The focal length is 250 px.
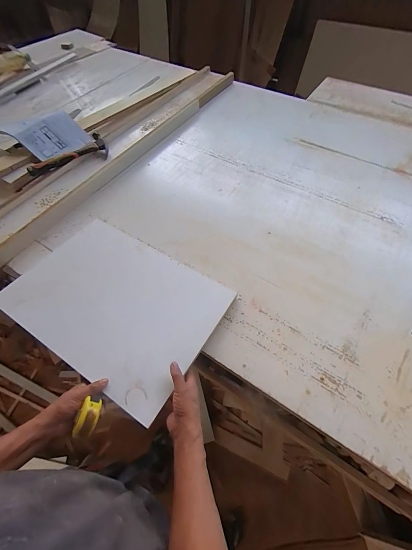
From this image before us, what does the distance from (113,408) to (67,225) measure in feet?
2.871

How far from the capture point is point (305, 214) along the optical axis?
779mm

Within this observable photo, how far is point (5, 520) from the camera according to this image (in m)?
0.207

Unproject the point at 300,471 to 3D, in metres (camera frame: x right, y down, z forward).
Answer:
(0.388, 0.809, 1.042)

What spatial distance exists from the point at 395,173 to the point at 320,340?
2.303 feet

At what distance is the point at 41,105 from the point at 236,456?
1.778 meters

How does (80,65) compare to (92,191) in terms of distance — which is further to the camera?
(80,65)

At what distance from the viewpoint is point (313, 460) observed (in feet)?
3.414

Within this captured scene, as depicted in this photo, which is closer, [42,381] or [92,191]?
[92,191]

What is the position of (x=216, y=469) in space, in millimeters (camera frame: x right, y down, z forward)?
(45, 832, 1081)

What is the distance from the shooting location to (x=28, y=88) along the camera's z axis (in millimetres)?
1180

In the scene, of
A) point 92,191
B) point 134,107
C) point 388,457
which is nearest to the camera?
point 388,457

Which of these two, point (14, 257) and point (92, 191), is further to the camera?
point (92, 191)

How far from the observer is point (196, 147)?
0.971m

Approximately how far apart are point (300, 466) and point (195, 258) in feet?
3.256

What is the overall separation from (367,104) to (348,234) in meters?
0.835

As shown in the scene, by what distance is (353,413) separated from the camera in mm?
498

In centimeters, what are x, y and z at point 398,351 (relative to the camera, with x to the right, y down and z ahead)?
(42.5, 16.9, 55.8)

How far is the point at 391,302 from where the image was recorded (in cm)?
61.9

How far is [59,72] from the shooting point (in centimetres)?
127.0

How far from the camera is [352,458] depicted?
2.038 ft

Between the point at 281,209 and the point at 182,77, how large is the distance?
92.5 cm

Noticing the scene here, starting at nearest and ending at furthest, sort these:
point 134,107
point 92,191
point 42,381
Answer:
1. point 92,191
2. point 134,107
3. point 42,381
